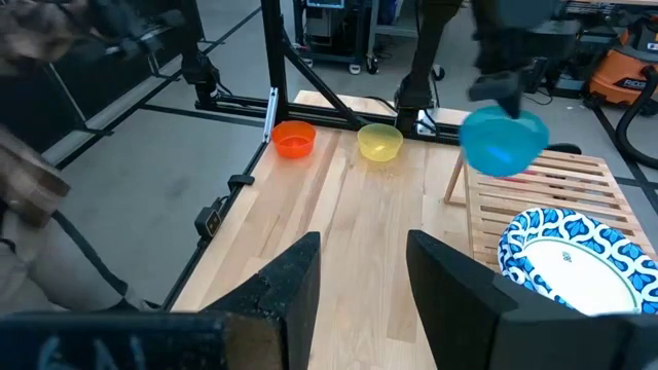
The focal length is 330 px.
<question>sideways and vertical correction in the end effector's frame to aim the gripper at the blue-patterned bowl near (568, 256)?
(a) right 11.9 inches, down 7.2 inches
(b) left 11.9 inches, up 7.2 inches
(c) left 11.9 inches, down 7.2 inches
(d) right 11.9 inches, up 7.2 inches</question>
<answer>a</answer>
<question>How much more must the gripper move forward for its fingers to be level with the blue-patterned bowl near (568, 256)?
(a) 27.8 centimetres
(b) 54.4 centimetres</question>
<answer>a</answer>
